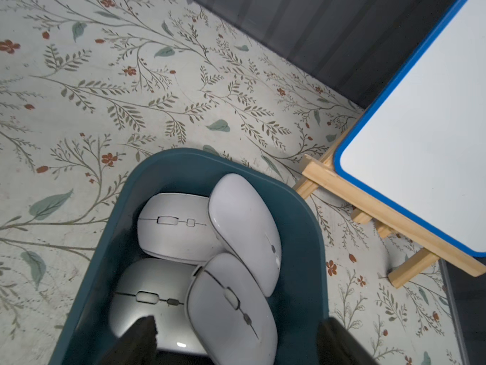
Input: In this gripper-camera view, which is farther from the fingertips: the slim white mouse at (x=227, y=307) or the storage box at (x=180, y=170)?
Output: The storage box.
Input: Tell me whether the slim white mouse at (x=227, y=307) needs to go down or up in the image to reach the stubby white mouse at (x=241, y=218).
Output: Up.
